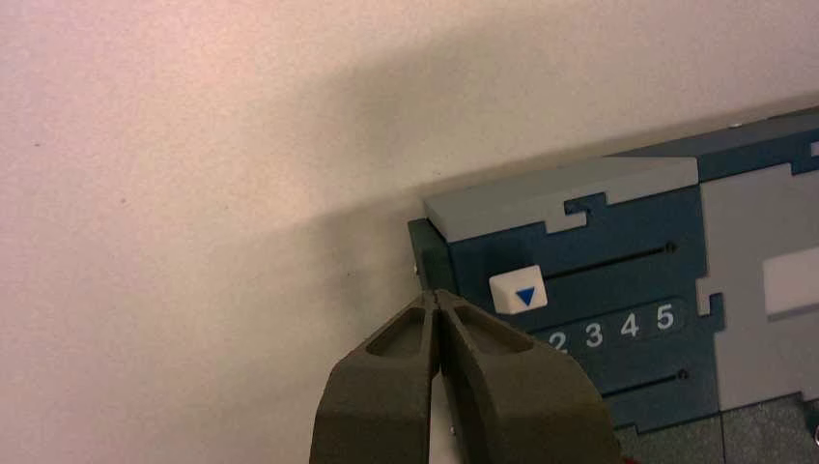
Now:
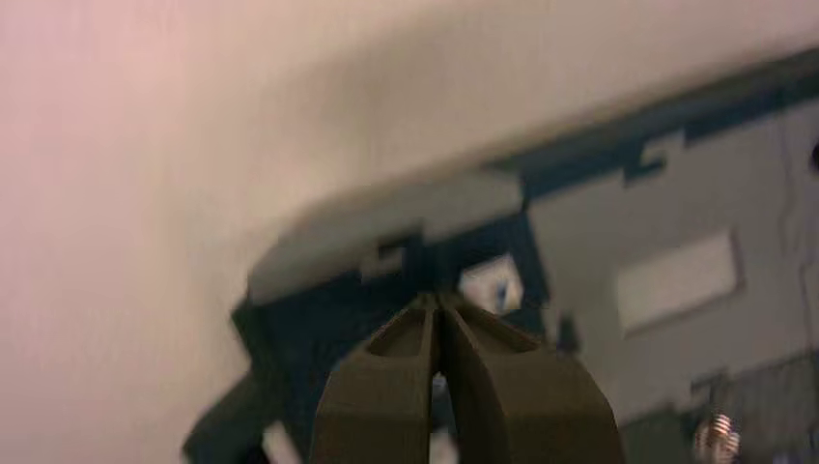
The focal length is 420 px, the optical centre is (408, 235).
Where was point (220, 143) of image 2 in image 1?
[373, 108]
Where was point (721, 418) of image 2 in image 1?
out of view
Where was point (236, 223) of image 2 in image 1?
[373, 185]
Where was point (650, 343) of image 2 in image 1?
[788, 330]
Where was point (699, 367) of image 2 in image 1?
out of view
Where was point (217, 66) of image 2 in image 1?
[382, 37]
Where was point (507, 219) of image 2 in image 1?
[681, 194]
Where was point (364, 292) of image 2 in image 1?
[546, 244]
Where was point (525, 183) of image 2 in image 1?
[702, 163]
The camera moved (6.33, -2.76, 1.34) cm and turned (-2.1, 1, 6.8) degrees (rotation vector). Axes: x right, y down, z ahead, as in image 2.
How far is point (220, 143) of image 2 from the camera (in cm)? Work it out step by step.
Same point in image 1: (373, 108)
Lens distortion: small
Without the rotation = (373, 108) rotated by (2.1, -1, -6.8) degrees = (349, 96)
Parallax in x = 349 − 220 = 129 px
Pixels from centre = 349 − 408 = -59 px
Depth = (focal length × move right − pixels from centre × move ahead) / parallax = (420 × 6.33 − (-59) × 1.34) / 129 = (2658.6 − (-79.06)) / 129 = 2737.66 / 129 = 21.2 cm
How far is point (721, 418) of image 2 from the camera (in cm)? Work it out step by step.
Same point in image 1: out of view, so can't triangulate
Depth by eye ≈ 17.1 cm
